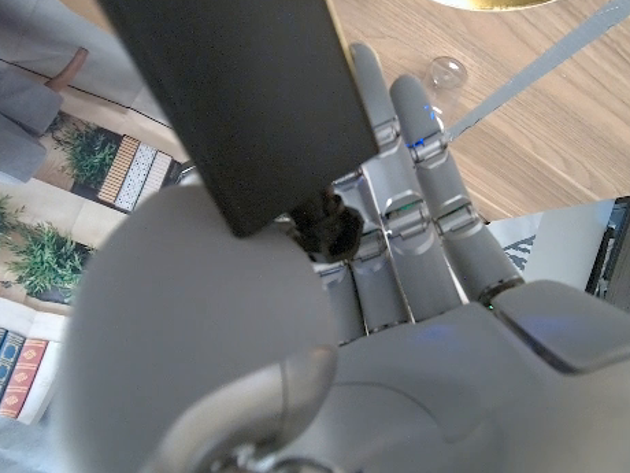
[request] Could you figure out which of the spot at pixel (x=608, y=140) and the spot at pixel (x=10, y=32) is farther away?
A. the spot at pixel (x=10, y=32) B. the spot at pixel (x=608, y=140)
[reply] A
[request] How far from the camera would you say the spot at pixel (x=19, y=106) is?
A. 110.8 centimetres B. 37.3 centimetres C. 64.3 centimetres D. 21.7 centimetres
[reply] C
[request] In the actual world, the spot at pixel (x=60, y=188) is how far from the spot at pixel (x=19, y=106)?
A. 16.6 centimetres B. 9.4 centimetres C. 29.6 centimetres
[reply] A
[request] How far does the spot at pixel (x=41, y=154) sit from the spot at pixel (x=599, y=215)?
A. 290.3 centimetres B. 525.9 centimetres
[reply] A
[request] Figure out whether the spot at pixel (x=41, y=154) or the spot at pixel (x=499, y=54) is nearer the camera.
A. the spot at pixel (x=499, y=54) B. the spot at pixel (x=41, y=154)
[reply] A
[request] Is the spot at pixel (x=599, y=215) or is the spot at pixel (x=60, y=188) the farther one from the camera?
A. the spot at pixel (x=60, y=188) B. the spot at pixel (x=599, y=215)
[reply] B
[request] Could you tell me how far apart the spot at pixel (x=608, y=140) and the spot at pixel (x=499, y=54) really are?
A. 25.9 centimetres B. 15.8 centimetres C. 42.7 centimetres
[reply] B
